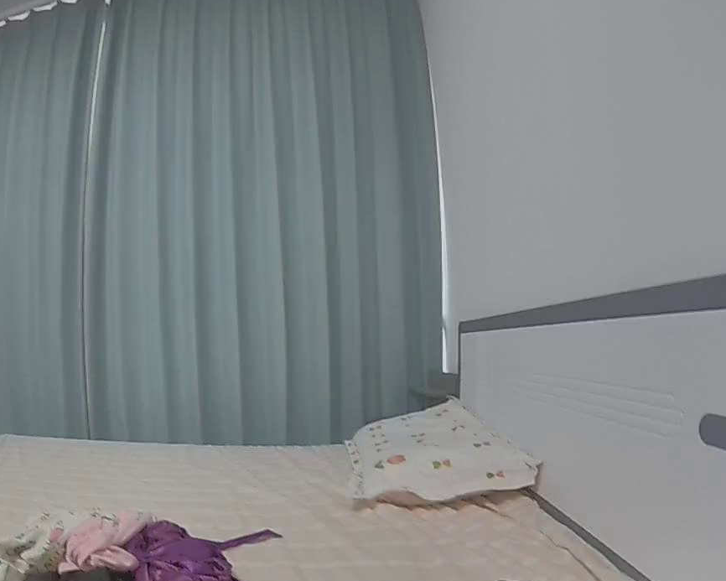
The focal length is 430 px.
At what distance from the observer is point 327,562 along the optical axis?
63.8 centimetres

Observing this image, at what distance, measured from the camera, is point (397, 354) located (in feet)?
6.447

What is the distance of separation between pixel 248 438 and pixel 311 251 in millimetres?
901

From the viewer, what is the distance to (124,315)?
6.089 ft

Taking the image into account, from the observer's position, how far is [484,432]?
1.183 meters

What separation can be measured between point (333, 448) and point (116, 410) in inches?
44.17

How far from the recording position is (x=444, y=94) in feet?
6.224

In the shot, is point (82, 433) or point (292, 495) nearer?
point (292, 495)

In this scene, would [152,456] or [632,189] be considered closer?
[632,189]

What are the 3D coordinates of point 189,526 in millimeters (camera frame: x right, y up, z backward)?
(-340, -470, -737)

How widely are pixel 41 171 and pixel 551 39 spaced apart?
230.2cm

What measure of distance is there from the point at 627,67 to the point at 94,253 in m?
2.122

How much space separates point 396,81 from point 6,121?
213.6 centimetres

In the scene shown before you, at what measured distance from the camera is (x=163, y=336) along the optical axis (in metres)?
1.859

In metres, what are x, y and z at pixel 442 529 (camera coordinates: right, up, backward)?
(0.173, -0.462, -0.783)

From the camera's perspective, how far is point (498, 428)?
1.180 metres

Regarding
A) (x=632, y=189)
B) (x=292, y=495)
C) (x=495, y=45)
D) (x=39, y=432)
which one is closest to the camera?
(x=632, y=189)

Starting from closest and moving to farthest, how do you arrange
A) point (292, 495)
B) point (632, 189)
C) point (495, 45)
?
point (632, 189) → point (292, 495) → point (495, 45)

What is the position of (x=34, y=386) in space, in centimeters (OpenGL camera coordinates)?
(-165.4, -43.3, -176.6)

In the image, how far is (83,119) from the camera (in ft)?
6.436

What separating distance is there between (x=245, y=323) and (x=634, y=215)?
1.578 meters

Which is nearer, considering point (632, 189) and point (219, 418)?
point (632, 189)

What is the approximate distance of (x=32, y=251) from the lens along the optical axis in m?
1.855
